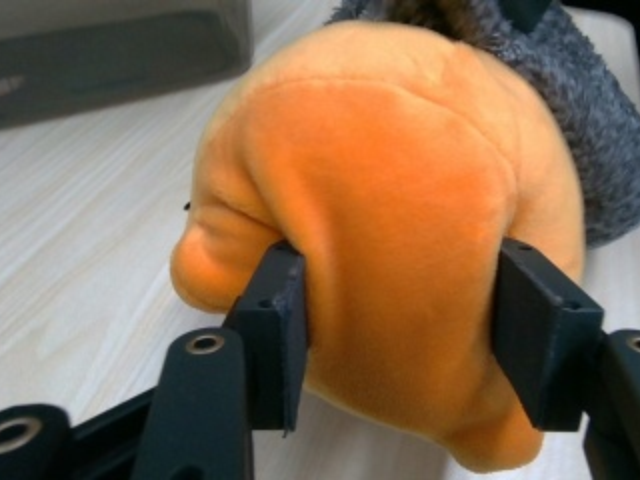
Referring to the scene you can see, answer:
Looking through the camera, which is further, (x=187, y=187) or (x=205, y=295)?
(x=187, y=187)

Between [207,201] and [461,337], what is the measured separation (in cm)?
6.4

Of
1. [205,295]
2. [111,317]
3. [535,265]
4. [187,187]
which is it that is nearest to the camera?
[535,265]

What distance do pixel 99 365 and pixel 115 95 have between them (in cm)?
18.6

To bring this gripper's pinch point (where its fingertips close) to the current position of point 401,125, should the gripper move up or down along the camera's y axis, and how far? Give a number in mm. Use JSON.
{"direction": "up", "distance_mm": 30}

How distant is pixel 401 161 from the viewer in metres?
0.083

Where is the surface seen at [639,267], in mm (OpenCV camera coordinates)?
(155, 13, 197)

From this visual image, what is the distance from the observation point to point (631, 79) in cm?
30.2

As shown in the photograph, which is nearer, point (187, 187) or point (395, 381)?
point (395, 381)

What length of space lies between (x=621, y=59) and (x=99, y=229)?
1.267 ft

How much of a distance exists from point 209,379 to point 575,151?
0.142 metres

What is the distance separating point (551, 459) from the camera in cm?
14.8

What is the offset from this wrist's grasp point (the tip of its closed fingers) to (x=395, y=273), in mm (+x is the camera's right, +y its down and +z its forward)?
(-5, -1, -26)

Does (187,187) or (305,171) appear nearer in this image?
(305,171)

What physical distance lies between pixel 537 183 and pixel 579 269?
3.1 cm

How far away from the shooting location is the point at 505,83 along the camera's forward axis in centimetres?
11.7

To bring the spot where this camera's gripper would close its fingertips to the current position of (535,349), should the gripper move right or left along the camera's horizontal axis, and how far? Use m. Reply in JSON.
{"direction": "right", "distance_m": 0.018}

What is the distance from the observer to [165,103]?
294 millimetres

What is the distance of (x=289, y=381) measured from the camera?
2.94 inches

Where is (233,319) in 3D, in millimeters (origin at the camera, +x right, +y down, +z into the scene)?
(-14, 13, 74)

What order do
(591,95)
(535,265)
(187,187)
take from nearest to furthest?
(535,265) → (591,95) → (187,187)

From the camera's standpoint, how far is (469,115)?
3.35 inches

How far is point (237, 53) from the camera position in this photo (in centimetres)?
30.2

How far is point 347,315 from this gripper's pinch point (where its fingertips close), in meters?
0.026

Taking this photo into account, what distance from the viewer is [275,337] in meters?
0.071

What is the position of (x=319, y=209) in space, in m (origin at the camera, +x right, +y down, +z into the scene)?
(0.000, -0.006, 0.088)

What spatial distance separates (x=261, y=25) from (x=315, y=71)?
315 mm
